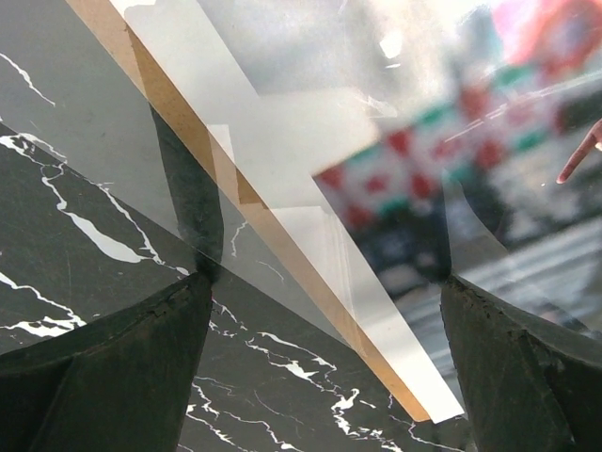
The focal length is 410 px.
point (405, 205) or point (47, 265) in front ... Point (405, 205).
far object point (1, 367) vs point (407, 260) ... Point (407, 260).
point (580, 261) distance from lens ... 0.14 m.
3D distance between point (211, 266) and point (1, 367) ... 0.08 m.
